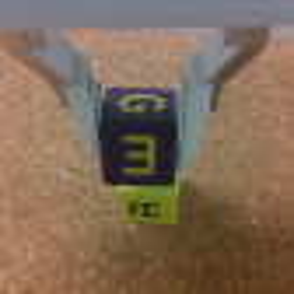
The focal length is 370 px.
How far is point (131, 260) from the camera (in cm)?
21.5
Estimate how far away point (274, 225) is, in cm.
22.7
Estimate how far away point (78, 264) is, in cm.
21.5
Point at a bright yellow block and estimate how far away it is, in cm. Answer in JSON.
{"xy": [152, 204], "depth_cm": 21.7}
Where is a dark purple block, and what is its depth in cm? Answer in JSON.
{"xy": [141, 120], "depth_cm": 18.5}
